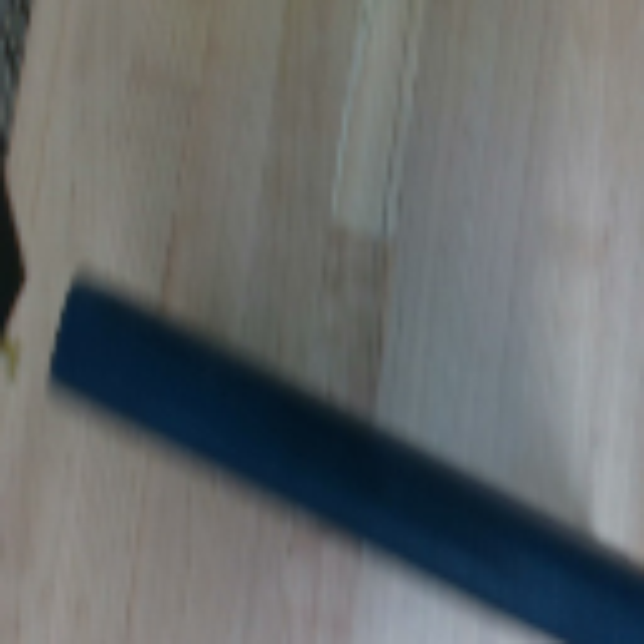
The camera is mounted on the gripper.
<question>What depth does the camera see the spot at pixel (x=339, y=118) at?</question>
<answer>30.7 centimetres</answer>
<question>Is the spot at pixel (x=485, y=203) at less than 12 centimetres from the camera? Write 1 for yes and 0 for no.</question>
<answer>0</answer>
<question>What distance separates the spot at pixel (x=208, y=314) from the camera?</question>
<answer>30.0 centimetres</answer>
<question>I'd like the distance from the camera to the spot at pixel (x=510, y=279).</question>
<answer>30.6 centimetres</answer>
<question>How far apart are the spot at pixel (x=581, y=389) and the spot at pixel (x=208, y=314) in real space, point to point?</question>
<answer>18.2 centimetres</answer>
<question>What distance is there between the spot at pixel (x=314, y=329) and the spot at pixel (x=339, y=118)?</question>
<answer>7.9 centimetres</answer>
